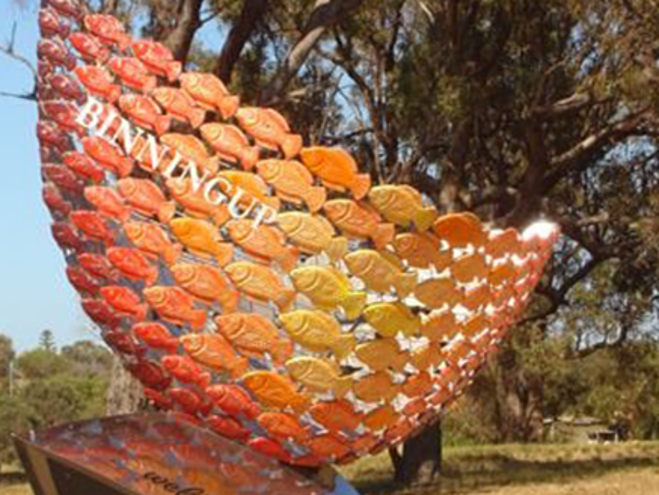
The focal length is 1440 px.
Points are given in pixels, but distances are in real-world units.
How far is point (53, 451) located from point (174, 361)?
3.61 feet

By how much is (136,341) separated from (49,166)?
58.8 inches

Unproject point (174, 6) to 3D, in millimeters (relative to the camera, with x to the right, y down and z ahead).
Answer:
(-2429, -3762, 22463)

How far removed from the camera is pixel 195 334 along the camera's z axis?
9.95m

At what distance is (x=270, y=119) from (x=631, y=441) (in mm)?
37029

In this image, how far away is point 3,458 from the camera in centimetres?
3444

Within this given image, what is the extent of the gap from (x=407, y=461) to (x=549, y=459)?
6.04 m

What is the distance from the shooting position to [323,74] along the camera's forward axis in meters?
29.4

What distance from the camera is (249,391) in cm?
1002

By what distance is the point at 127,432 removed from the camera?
33.2 ft

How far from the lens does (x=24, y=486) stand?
28.6 m

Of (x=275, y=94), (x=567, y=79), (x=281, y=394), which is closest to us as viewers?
(x=281, y=394)

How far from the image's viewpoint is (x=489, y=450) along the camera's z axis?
35.3 metres

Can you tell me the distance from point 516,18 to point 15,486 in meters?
13.6

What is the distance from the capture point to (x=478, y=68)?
26513 millimetres

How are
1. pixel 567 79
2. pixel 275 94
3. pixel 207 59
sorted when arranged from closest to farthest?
pixel 275 94
pixel 567 79
pixel 207 59

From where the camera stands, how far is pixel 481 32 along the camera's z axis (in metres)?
26.8

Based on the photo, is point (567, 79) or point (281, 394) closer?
point (281, 394)

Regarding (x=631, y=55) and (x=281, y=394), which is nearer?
(x=281, y=394)

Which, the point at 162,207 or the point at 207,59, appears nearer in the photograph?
the point at 162,207

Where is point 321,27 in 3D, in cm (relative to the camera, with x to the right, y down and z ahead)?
(-11, -326, 2140)

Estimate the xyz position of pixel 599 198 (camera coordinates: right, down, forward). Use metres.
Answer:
(5.43, -0.99, 29.15)

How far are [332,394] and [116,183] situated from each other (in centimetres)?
215
